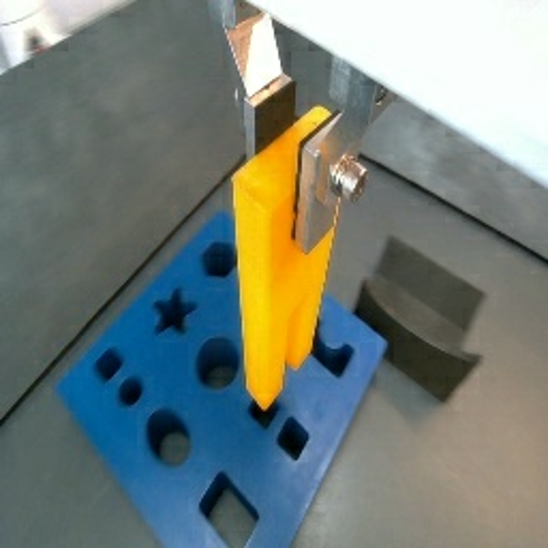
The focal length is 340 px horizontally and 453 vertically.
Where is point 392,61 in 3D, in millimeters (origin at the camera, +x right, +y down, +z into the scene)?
(27, -35, 72)

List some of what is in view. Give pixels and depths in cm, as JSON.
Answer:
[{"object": "blue holed block", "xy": [161, 397], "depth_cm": 30.6}]

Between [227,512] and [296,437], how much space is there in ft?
0.265

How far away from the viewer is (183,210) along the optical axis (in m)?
0.471

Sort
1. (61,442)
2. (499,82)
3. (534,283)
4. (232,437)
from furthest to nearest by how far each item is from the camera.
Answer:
(534,283)
(61,442)
(232,437)
(499,82)

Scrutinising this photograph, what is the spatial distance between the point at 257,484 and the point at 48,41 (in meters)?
0.517

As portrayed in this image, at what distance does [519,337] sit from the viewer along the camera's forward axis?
39.8 cm

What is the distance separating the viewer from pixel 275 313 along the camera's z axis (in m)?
0.172

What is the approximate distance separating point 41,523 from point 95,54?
14.67 inches

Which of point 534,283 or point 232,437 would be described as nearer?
point 232,437

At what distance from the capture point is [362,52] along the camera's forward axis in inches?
2.99

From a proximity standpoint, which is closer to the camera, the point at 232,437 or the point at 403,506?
the point at 232,437

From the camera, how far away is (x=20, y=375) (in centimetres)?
34.7

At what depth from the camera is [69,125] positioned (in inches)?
14.69

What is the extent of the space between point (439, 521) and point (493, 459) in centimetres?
7.9

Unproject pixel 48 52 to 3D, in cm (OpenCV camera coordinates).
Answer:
(-23.7, -18.2, 35.9)

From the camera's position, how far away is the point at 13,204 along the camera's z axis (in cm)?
34.0

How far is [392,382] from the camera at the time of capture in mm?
369
